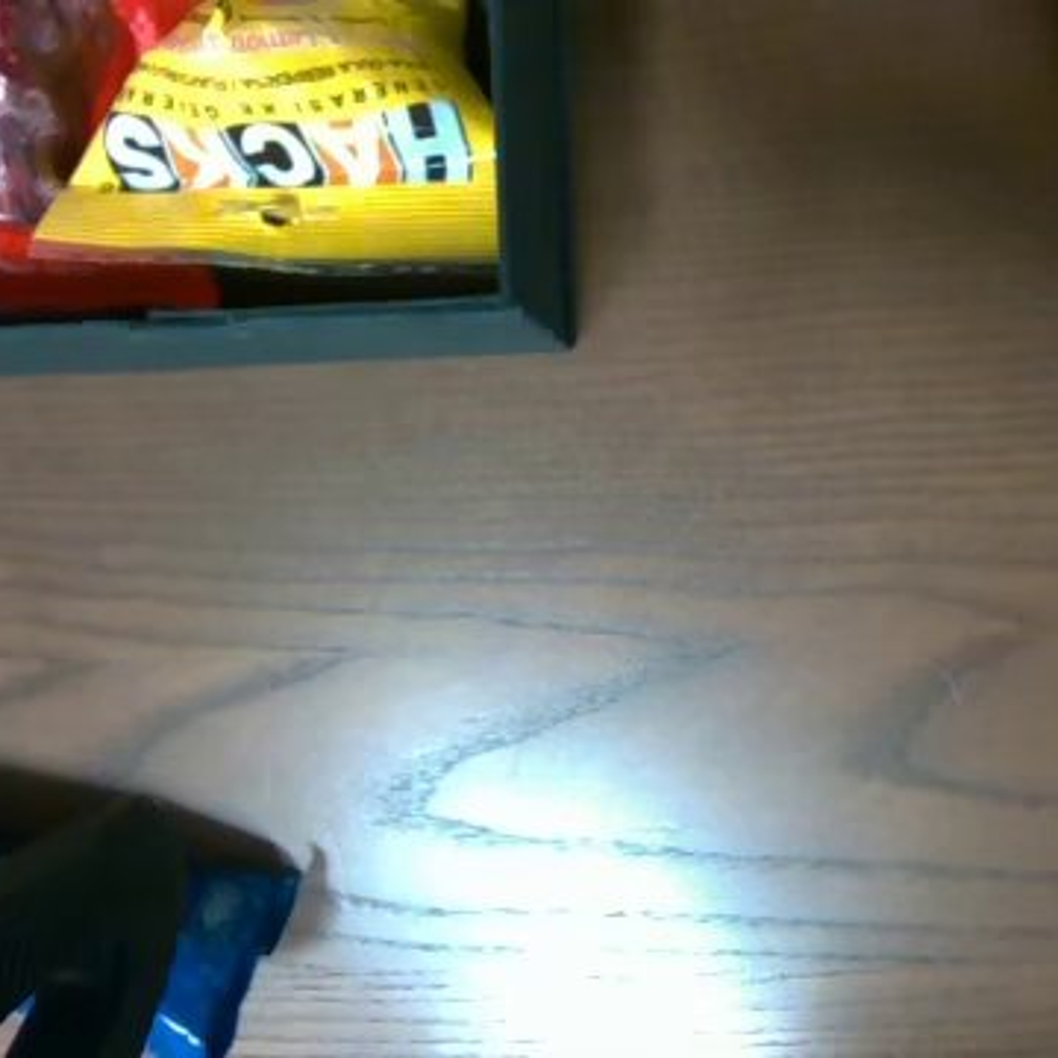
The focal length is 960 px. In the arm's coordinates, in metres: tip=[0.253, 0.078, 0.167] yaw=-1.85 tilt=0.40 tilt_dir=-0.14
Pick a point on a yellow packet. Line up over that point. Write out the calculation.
Yellow packet: pixel (289, 151)
Going straight down, the gripper lands at: (679, 627)
Error right in the image: about -0.089 m
Error up in the image: about 0.117 m
Image right, in the arm's axes = (cos(yaw), sin(yaw)) = (cos(-1.85), sin(-1.85)) = (-0.276, -0.961)
Image up, in the arm's axes = (-sin(yaw), cos(yaw)) = (0.961, -0.276)
Move = error right * image right + error up * image up = -0.089 * (-0.276, -0.961) + 0.117 * (0.961, -0.276) = (0.137, 0.053) m
New position = tip + move = (0.253, 0.078) + (0.137, 0.053) = (0.390, 0.131) m
Length of the move = sqrt(0.137^2 + 0.053^2) = 0.147 m
Lined up before moving (within 0.02 m)? 0.147 >= 0.02, so no
